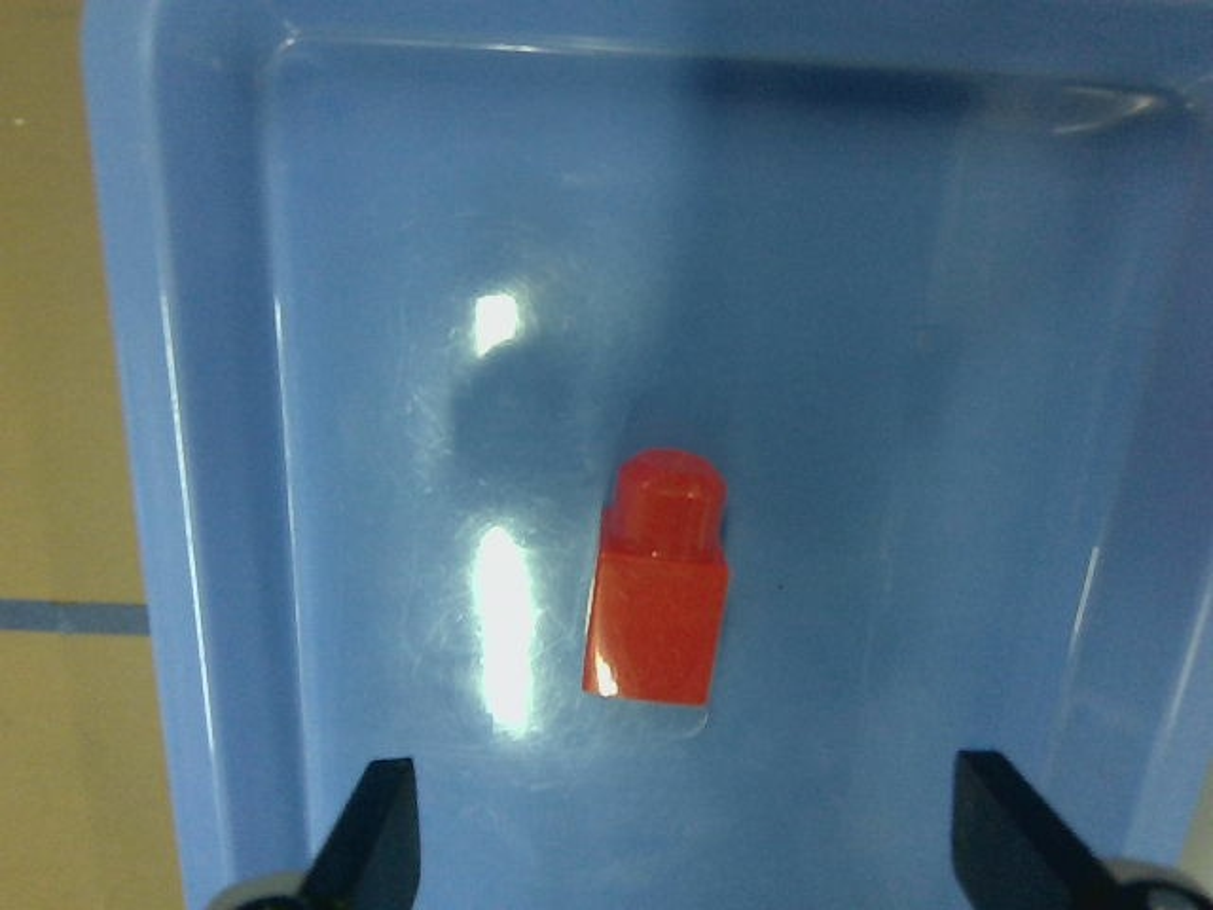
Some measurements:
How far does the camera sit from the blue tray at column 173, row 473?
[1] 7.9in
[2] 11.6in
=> [1] 7.9in
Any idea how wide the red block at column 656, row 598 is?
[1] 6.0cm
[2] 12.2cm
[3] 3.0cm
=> [3] 3.0cm
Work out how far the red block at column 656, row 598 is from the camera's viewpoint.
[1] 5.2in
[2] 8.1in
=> [2] 8.1in
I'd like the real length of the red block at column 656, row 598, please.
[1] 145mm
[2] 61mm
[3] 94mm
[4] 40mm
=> [2] 61mm
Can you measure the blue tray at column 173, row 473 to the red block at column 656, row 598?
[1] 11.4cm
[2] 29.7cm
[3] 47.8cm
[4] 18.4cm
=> [1] 11.4cm
